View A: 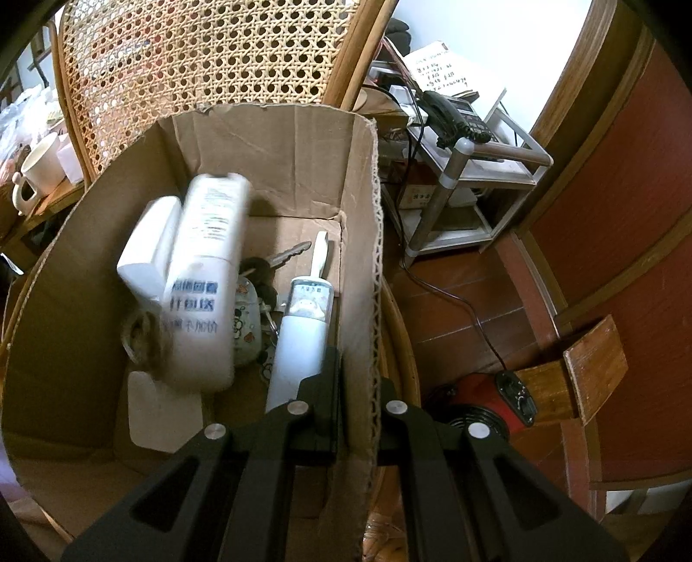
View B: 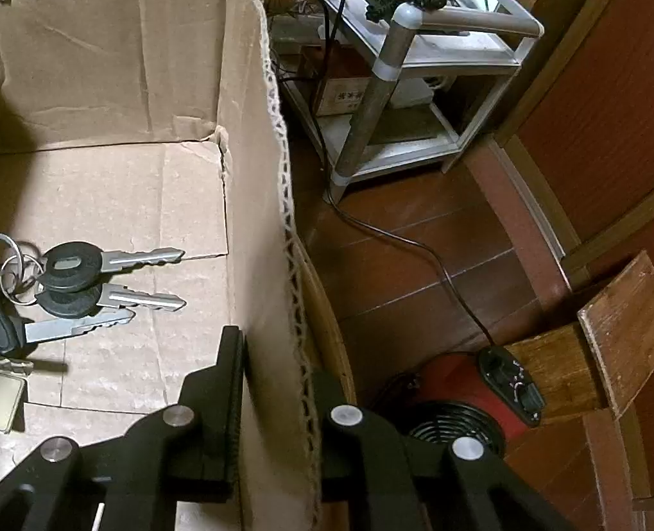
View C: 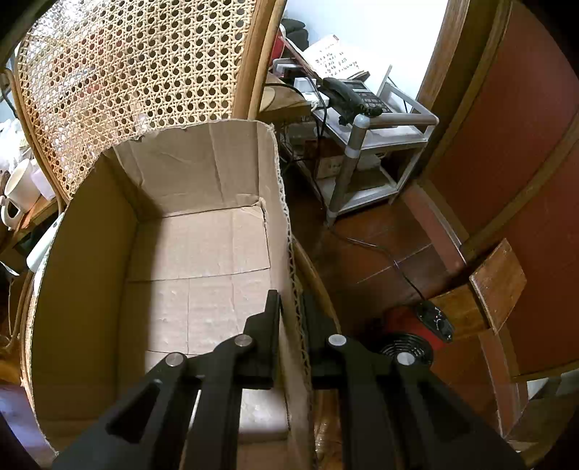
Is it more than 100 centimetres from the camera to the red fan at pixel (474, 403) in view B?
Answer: Nope
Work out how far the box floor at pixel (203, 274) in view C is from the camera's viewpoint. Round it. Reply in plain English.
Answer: Somewhere near 20 centimetres.
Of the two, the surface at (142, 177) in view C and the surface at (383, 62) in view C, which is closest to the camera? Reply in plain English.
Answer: Going with the surface at (142, 177) in view C.
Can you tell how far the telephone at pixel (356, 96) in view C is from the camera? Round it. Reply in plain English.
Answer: Maybe 47 centimetres.
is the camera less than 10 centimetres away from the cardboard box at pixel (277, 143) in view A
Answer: Nope
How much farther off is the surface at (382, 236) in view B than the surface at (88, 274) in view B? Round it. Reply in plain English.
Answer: The surface at (382, 236) in view B is farther by 61 centimetres.
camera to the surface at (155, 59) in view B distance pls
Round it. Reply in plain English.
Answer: It's about 16 centimetres away.
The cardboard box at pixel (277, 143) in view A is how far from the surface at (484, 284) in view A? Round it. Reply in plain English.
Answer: That's roughly 79 centimetres.
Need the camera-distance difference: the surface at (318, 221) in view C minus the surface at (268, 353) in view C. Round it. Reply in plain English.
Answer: It's 71 centimetres farther away.
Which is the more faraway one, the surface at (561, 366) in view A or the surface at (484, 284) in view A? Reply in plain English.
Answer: The surface at (484, 284) in view A is deeper.
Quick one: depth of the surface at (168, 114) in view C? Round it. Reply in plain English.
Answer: About 19 centimetres.
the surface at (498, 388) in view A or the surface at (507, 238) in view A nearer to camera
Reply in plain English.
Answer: The surface at (498, 388) in view A is nearer the lens.
